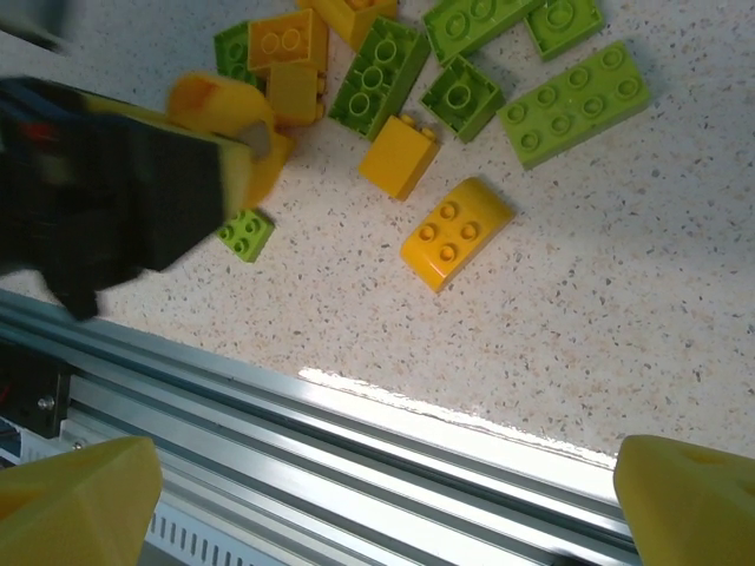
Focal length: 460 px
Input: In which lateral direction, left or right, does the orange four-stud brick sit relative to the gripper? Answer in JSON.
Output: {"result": "right"}
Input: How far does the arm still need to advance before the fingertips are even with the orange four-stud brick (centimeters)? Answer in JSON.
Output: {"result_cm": 16.8}
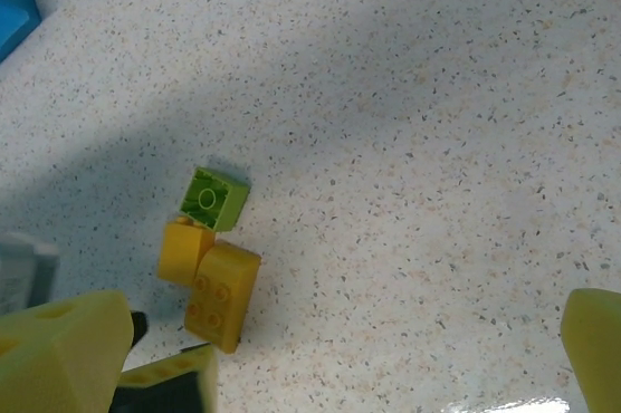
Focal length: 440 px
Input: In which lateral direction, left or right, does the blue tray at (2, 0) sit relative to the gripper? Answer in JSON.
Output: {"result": "left"}
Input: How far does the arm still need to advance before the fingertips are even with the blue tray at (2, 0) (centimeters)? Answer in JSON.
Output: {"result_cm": 30.7}
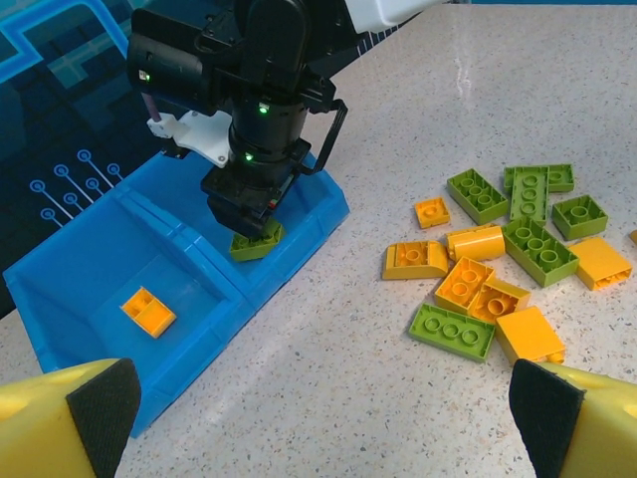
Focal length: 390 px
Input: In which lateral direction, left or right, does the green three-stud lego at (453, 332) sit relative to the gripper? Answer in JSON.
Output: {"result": "right"}
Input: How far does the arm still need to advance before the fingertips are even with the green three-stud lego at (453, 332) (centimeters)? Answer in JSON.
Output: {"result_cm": 18.9}
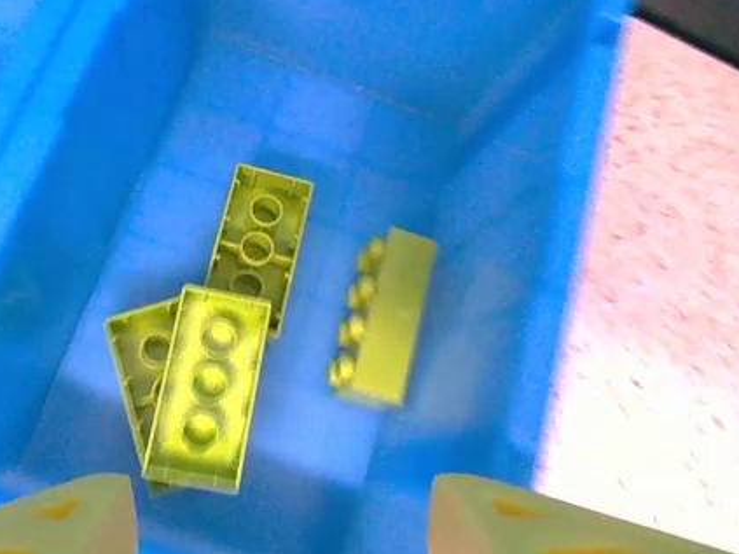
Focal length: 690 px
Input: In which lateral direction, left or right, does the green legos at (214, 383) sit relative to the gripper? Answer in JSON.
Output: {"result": "left"}
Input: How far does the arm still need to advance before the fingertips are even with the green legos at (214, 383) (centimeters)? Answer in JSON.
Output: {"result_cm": 12.5}
